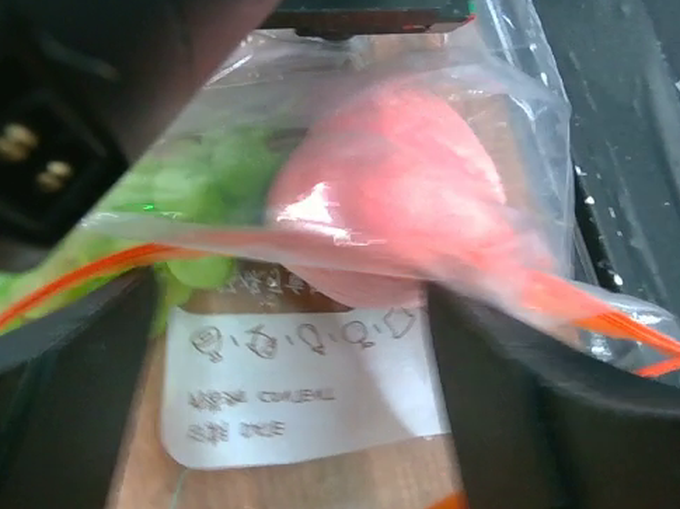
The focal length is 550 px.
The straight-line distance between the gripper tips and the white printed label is 2.6 inches.
